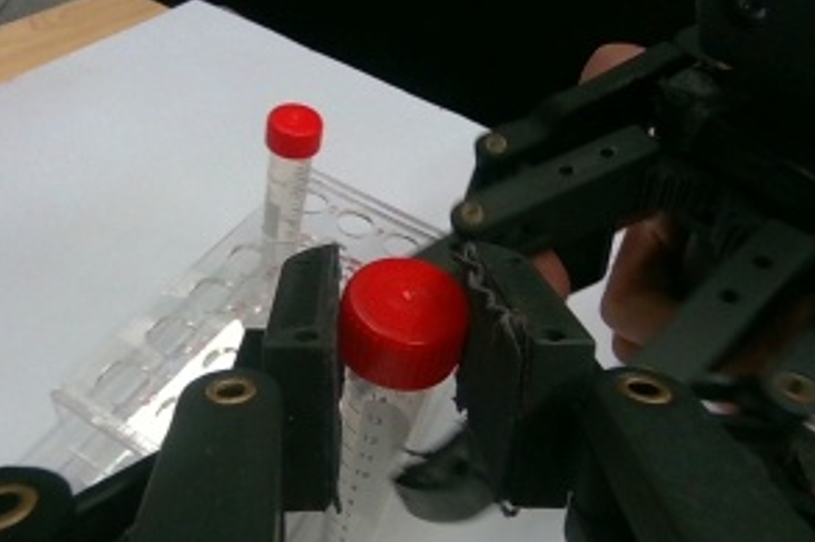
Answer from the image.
Operator: How far should the jaws open to grab the red cap at (x=293, y=120)?
Robot: The red cap at (x=293, y=120) is roughly 1.9 centimetres across.
